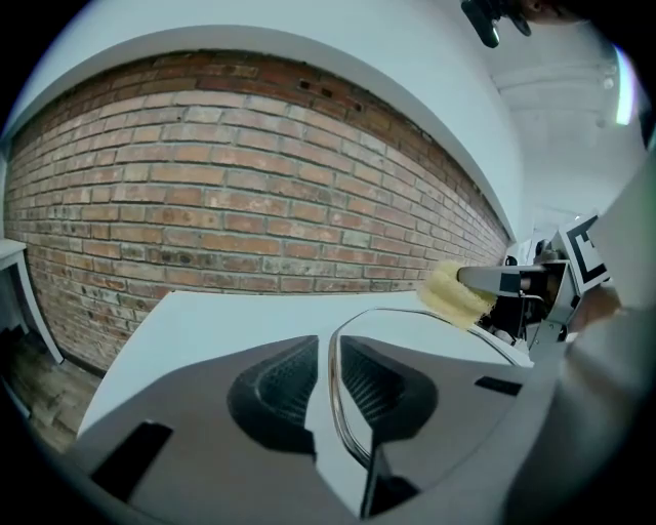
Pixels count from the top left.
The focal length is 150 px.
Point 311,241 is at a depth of 48 centimeters.
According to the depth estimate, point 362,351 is 8 centimeters from the camera.
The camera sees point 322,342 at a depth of 25 centimeters.
